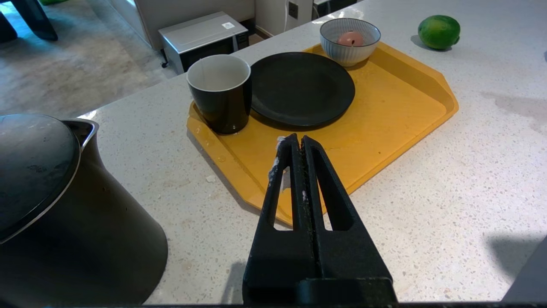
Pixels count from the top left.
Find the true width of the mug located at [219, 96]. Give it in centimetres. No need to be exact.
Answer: Around 8 centimetres.
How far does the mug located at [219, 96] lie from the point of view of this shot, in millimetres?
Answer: Around 368 millimetres.
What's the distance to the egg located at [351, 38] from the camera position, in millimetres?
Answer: Around 546 millimetres.
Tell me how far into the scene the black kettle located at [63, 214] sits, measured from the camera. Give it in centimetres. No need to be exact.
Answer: Around 18 centimetres.
